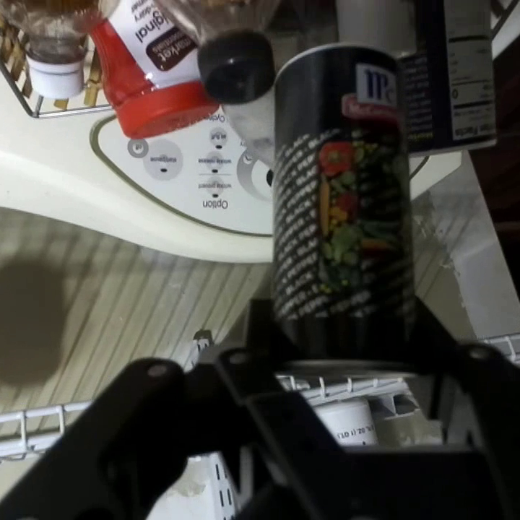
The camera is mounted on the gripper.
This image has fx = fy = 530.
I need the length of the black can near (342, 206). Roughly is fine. 9 centimeters
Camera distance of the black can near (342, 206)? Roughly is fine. 14 centimeters
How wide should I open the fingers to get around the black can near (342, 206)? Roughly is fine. 4 centimeters
